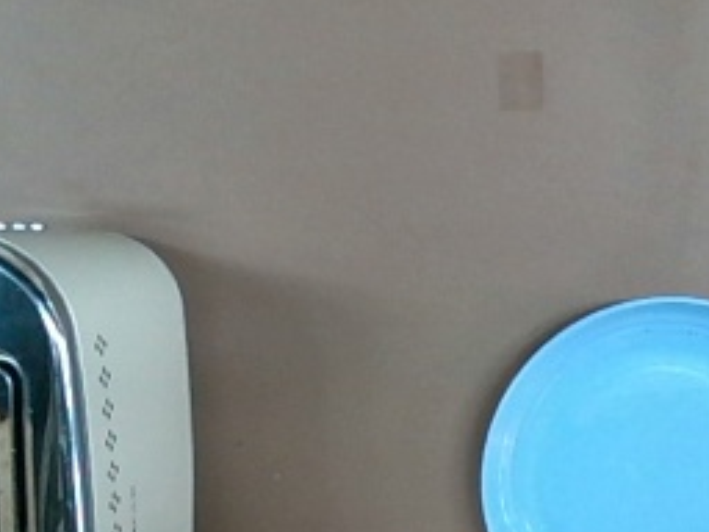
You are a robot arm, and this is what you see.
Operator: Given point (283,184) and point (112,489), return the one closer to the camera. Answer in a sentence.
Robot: It looks like point (112,489) is nearer.
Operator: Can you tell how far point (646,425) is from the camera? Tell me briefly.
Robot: Roughly 56.6cm.
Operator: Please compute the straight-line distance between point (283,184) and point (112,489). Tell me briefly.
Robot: Just about 20.5cm.
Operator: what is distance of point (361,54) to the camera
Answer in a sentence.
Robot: Point (361,54) sits about 58.2cm away.
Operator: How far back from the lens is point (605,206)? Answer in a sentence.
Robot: Point (605,206) sits about 57.2cm away.
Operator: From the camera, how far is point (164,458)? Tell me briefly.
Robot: 52.5cm.
